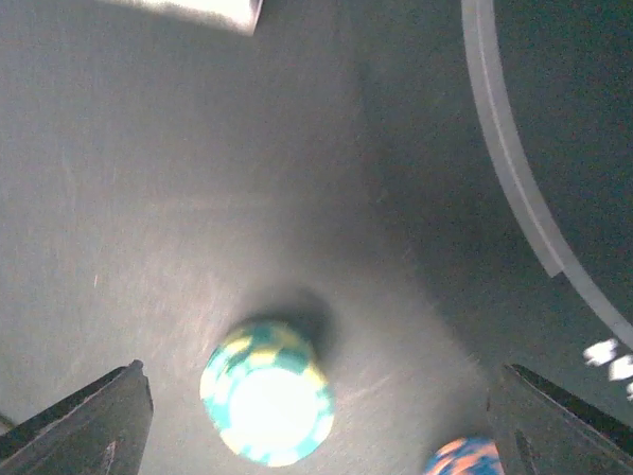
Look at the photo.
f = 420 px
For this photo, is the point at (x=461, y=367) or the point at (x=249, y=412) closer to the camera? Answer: The point at (x=249, y=412).
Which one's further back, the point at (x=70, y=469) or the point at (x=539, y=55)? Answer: The point at (x=539, y=55).
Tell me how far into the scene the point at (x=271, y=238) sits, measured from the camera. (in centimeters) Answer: 16.1 centimetres.
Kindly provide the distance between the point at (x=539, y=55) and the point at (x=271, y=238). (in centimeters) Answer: 11.7 centimetres.
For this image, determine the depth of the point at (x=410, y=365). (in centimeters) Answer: 16.4 centimetres.
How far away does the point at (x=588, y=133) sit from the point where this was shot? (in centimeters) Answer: 15.1 centimetres.
